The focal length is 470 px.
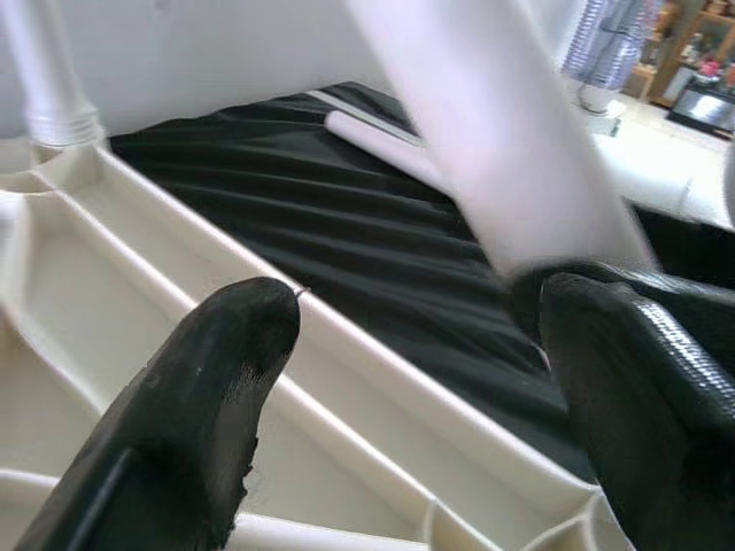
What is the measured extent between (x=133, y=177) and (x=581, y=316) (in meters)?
0.382

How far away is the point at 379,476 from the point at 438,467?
0.105 feet

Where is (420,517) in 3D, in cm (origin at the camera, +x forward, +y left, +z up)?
(22.3, -2.4, -11.8)

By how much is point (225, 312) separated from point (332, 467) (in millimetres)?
190

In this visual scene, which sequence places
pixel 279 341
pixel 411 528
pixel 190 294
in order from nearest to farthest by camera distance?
pixel 279 341 < pixel 411 528 < pixel 190 294

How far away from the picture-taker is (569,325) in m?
0.084

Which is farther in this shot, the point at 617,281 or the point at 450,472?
the point at 450,472

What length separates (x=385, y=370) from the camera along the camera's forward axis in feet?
0.900

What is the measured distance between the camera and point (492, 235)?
14.3 centimetres

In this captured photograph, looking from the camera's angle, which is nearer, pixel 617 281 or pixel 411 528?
pixel 617 281

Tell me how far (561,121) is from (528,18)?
1.12 inches

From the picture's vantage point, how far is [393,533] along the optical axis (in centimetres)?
21.7

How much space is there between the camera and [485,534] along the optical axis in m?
0.219

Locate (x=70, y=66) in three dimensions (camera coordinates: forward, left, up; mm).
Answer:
(365, 242, 169)

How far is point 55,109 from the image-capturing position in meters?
0.368

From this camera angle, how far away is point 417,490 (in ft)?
0.751

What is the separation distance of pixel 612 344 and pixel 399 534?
186 mm

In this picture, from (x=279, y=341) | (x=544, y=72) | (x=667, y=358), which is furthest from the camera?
(x=544, y=72)

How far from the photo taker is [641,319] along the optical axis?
0.226ft

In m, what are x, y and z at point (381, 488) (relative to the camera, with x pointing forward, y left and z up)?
(0.233, -0.005, -0.108)

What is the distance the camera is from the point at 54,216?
35.4 centimetres

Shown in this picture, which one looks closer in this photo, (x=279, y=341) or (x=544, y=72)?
(x=279, y=341)

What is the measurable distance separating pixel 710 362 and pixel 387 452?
20.5 centimetres
